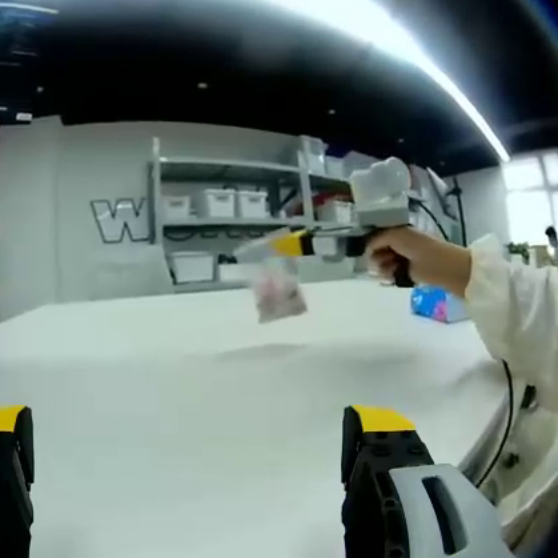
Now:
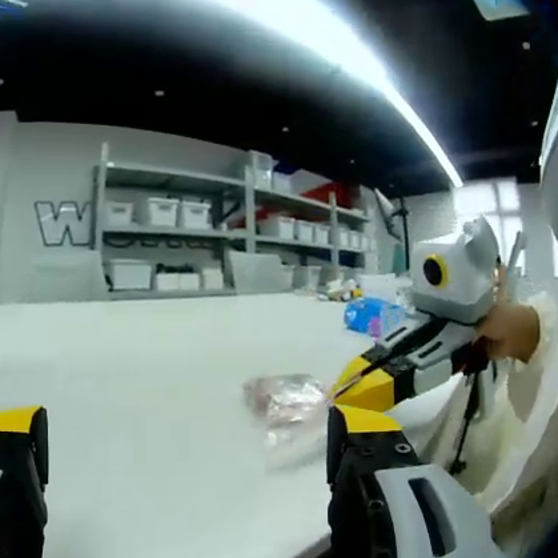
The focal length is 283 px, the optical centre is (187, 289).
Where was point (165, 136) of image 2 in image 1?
[215, 127]
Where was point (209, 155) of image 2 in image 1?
[261, 143]
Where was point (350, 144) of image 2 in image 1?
[398, 122]
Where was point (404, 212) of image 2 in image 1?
[457, 191]
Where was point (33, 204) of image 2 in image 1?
[89, 203]
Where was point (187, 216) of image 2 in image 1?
[244, 205]
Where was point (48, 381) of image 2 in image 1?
[132, 376]
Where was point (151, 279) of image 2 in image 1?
[213, 270]
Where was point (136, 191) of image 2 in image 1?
[192, 183]
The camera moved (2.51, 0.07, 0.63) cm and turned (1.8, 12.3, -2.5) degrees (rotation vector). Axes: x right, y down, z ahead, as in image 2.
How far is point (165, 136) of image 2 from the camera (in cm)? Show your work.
Match in image 1: (215, 127)
Lens distortion: too large to triangulate
Depth ≈ 325.1 cm
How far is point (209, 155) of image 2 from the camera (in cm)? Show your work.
Match in image 1: (261, 143)
Lens distortion: too large to triangulate
Depth ≈ 355.5 cm
